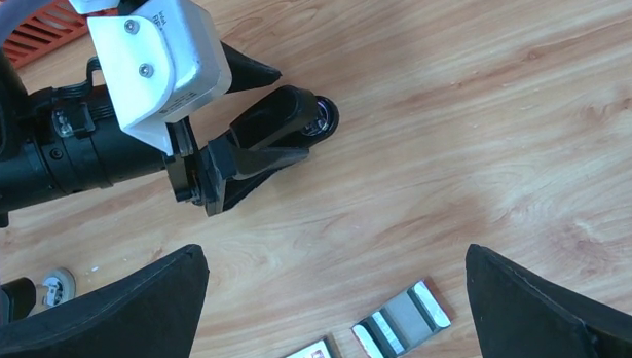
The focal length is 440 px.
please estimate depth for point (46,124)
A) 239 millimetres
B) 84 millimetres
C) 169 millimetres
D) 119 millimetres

A

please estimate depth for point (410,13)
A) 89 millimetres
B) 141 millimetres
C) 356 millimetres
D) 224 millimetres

C

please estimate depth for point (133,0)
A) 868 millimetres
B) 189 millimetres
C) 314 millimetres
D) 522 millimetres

B

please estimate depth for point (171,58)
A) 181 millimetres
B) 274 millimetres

A

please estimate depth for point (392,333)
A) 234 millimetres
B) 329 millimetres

B

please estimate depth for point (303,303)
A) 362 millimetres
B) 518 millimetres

A

